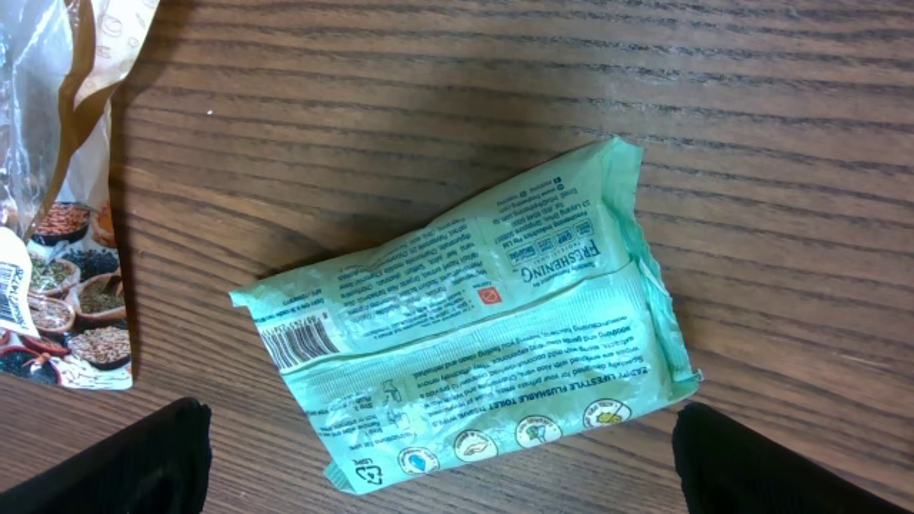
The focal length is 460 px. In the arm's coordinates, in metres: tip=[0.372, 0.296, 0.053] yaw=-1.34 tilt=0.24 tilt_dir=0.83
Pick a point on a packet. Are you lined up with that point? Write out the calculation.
Packet: pixel (471, 341)
Where the gripper would land: (469, 354)
Gap right in the image ≈ 0.001 m
Gap up in the image ≈ 0.004 m
Image right, in the arm's axes = (cos(yaw), sin(yaw)) = (cos(-1.34), sin(-1.34)) = (0.229, -0.973)
Image up, in the arm's axes = (-sin(yaw), cos(yaw)) = (0.973, 0.229)
Move = gap right × image right + gap up × image up = 0.001 × (0.229, -0.973) + 0.004 × (0.973, 0.229) = (0.004, 0.000) m
Goal = tip + move = (0.372, 0.296) + (0.004, 0.000) = (0.376, 0.296) m
Length of the move = √(0.004² + 0.000²) = 0.004 m
Lined up (within 0.02 m)? 0.004 < 0.02, so yes
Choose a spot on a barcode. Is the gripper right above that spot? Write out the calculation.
Barcode: pixel (296, 341)
Where the gripper would land: (469, 354)
Gap right in the image ≈ -0.051 m
Gap up in the image ≈ 0.000 m
Image right, in the arm's axes = (cos(yaw), sin(yaw)) = (cos(-1.34), sin(-1.34)) = (0.229, -0.973)
Image up, in the arm's axes = (-sin(yaw), cos(yaw)) = (0.973, 0.229)
Move = gap right × image right + gap up × image up = -0.051 × (0.229, -0.973) + 0.000 × (0.973, 0.229) = (-0.012, 0.050) m
Goal = tip + move = (0.372, 0.296) + (-0.012, 0.050) = (0.360, 0.346) m
Length of the move = √((-0.012)² + 0.050²) = 0.051 m
Lined up (within 0.02 m)? 0.051 ≥ 0.02, so no
